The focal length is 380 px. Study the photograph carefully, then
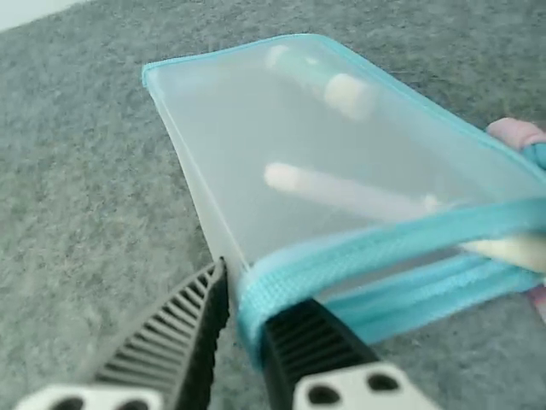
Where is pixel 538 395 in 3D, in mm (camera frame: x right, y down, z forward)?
(104, 74, 148)

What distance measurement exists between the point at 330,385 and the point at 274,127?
162 millimetres

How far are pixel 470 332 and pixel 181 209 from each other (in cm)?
15.1

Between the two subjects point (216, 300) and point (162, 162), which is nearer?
point (216, 300)

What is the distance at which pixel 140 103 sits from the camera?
258mm

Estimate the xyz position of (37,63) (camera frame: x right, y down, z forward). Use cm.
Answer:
(-18.0, -10.8, 29.4)

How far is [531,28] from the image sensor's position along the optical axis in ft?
0.806

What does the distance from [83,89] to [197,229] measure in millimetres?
150

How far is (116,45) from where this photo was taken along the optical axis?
293mm

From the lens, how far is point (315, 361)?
8.4cm

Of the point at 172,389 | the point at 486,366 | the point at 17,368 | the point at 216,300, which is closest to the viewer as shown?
the point at 172,389

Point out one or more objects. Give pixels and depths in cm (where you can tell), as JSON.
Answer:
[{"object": "pouch", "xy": [282, 128], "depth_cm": 21.5}, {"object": "pale stick", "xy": [340, 191]}]

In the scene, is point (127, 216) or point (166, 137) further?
point (166, 137)

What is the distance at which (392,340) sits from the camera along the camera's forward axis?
0.166 meters

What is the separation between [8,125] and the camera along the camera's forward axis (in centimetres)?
26.3

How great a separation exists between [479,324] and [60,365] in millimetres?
188

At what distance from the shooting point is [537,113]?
0.214 m

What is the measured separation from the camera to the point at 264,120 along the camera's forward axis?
0.717 ft
